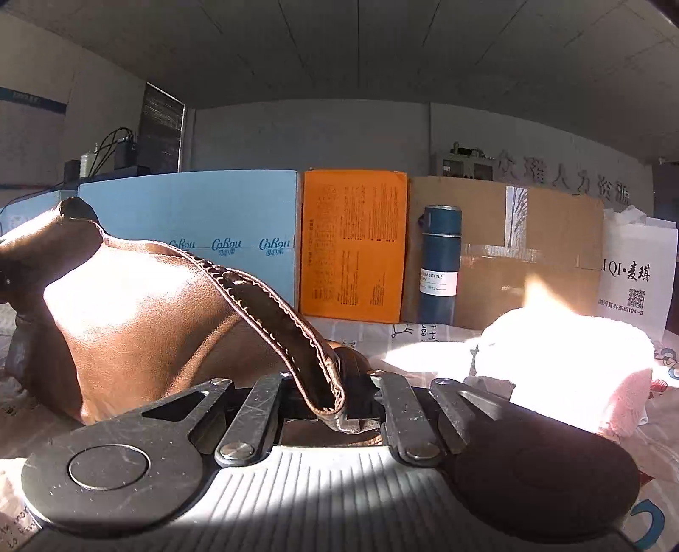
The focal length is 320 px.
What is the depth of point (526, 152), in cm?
349.0
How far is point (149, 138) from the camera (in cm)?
309.3
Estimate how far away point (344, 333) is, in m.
0.491
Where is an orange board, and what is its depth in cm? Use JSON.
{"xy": [352, 246], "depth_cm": 58.1}
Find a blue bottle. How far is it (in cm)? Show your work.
Pixel: (439, 263)
Endpoints: (420, 264), (460, 265)
Size in the image = √((460 - 420)² + (265 - 264)²) = 40 px
True size ≈ 6.4 cm
Depth = focal length · true size / size in the image = 320 · 6.4 / 40 = 51.2 cm
